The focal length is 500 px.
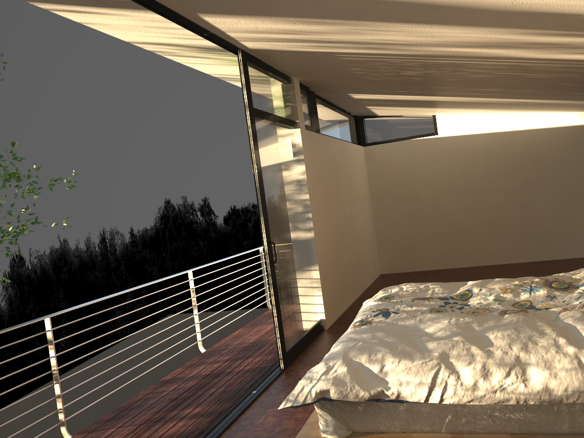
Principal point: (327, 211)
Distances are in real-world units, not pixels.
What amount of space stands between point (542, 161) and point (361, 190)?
2.54 metres

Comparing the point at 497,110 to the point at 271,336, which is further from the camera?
the point at 497,110

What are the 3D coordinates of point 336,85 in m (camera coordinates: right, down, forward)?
(0.10, -1.31, 5.27)

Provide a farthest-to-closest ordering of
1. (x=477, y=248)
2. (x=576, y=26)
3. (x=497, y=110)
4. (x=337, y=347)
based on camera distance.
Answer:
(x=477, y=248)
(x=497, y=110)
(x=576, y=26)
(x=337, y=347)

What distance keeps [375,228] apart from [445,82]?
10.5 feet

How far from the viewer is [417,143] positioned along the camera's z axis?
7493mm

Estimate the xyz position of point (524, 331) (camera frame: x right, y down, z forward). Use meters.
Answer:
(0.84, 0.51, 2.13)

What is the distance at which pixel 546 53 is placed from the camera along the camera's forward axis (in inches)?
148

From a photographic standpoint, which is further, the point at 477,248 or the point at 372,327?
the point at 477,248

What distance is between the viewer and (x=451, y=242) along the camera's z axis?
7.45 meters

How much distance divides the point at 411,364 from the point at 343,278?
363 centimetres

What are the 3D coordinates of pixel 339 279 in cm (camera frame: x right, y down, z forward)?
(13, 75, 554)

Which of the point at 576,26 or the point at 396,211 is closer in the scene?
the point at 576,26

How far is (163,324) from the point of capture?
38.1 metres

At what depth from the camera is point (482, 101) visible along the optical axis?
6132 millimetres

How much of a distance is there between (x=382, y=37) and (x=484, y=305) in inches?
74.3

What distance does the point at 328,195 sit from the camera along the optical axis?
5520 millimetres

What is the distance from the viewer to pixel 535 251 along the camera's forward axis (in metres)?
7.13

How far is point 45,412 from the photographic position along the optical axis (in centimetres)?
2480

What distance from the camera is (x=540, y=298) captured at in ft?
8.88

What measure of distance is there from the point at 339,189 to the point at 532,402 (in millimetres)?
4251

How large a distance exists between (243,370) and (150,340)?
33.2 m

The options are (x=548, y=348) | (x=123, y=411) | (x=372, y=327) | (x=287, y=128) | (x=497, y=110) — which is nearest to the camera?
(x=548, y=348)
